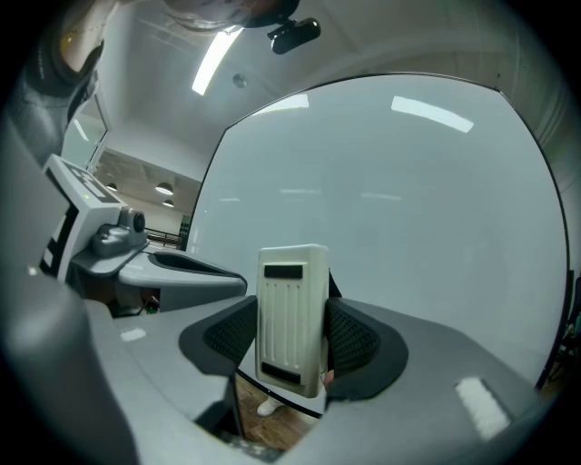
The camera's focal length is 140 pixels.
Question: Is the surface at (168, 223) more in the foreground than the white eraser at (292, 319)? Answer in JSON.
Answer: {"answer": false}

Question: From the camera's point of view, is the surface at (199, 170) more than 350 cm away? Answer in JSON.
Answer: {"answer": false}

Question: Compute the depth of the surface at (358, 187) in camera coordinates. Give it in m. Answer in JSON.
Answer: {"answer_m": 0.234}

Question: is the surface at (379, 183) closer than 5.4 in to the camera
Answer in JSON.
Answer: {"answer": false}

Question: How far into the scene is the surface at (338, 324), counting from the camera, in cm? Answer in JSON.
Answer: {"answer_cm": 7.0}

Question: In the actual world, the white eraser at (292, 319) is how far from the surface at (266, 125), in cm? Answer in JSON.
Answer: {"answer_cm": 56.3}

